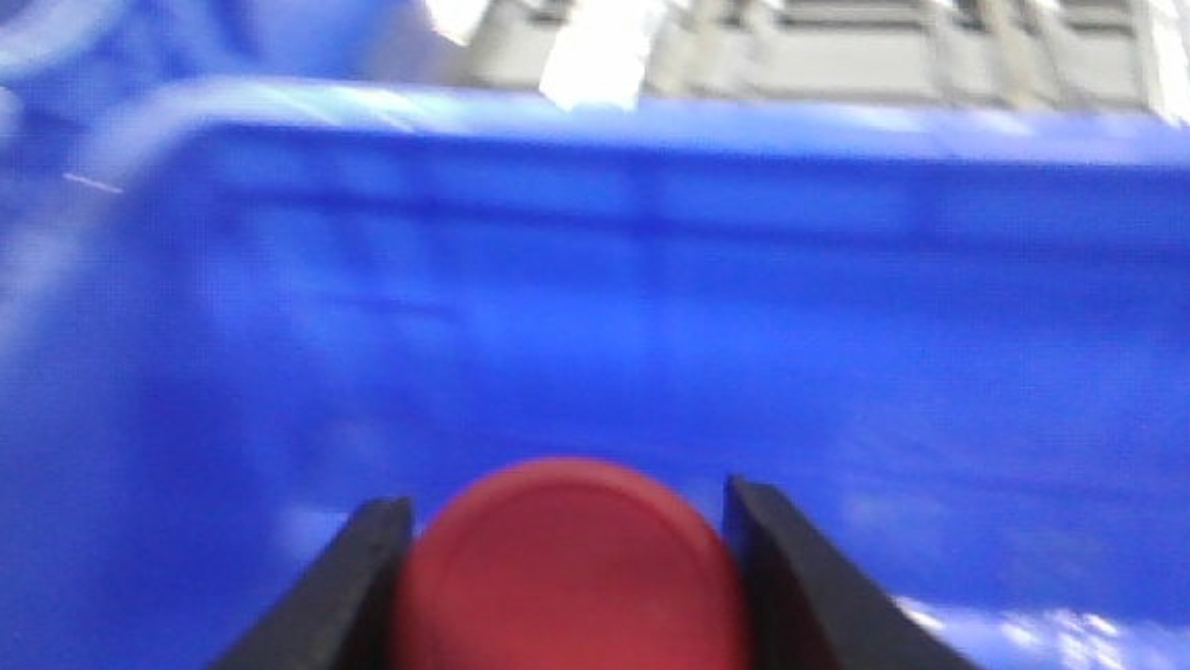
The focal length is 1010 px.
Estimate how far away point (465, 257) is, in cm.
30.9
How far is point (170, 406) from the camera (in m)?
0.300
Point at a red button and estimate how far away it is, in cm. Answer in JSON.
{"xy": [571, 646], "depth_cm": 9.8}
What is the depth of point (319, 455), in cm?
39.0
